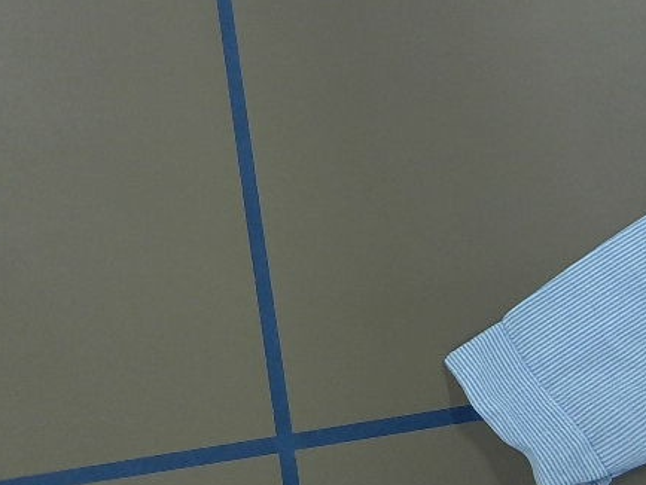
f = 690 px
Q: For this image, determine the depth of the point at [384, 348]. Give it in cm.
A: Somewhere near 43.0 centimeters.
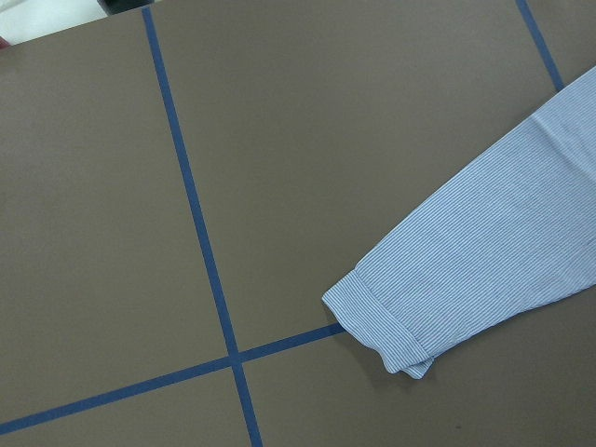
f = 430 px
Q: For this image, determine the depth of the point at [567, 376]. Give it in cm.
A: Somewhere near 40.2 centimeters.
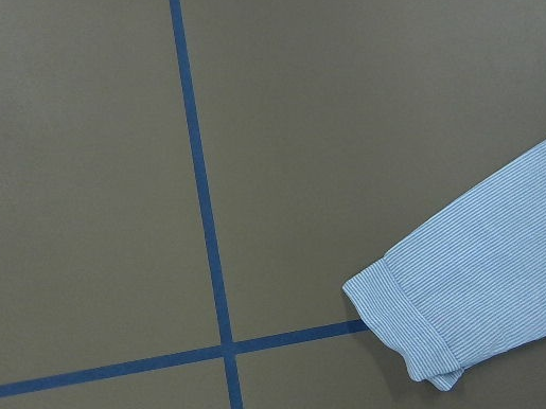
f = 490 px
Q: For this image, determine the depth of the point at [469, 16]. Give it in cm.
A: Somewhere near 45.6 centimeters.
